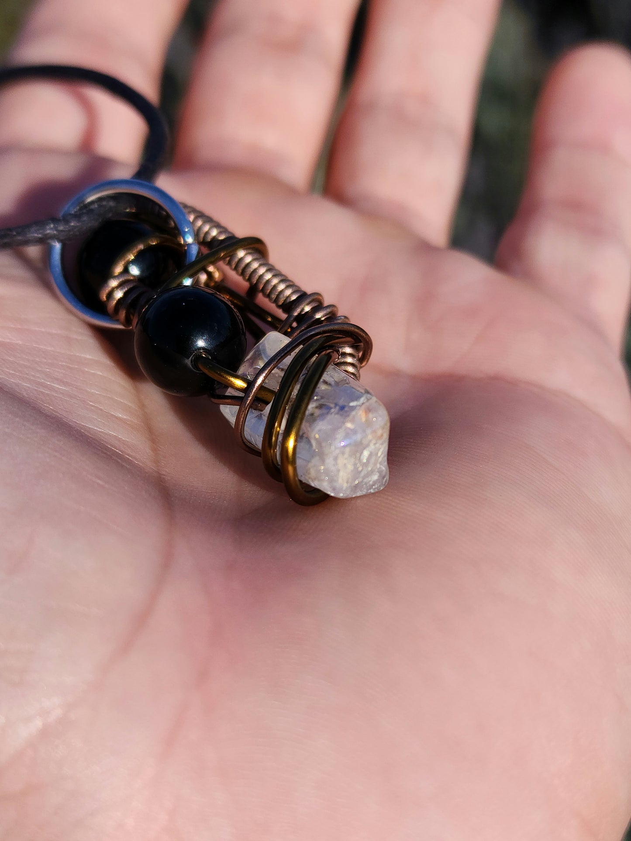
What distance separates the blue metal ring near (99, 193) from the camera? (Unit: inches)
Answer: roughly 4.5 inches
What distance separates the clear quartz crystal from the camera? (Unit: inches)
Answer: roughly 3.8 inches
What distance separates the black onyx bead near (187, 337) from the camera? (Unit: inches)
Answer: roughly 4.0 inches
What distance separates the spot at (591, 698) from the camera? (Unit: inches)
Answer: roughly 3.7 inches
